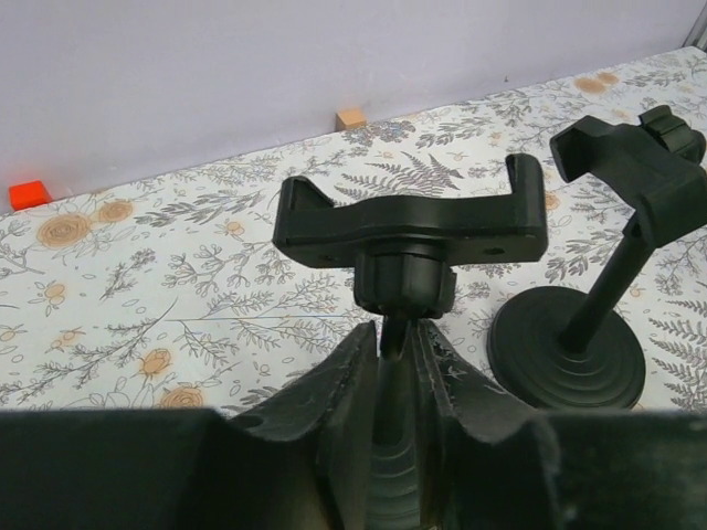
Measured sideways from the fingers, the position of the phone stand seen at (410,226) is 0.6 cm right.
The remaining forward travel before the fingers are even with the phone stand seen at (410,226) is 2.0 cm.
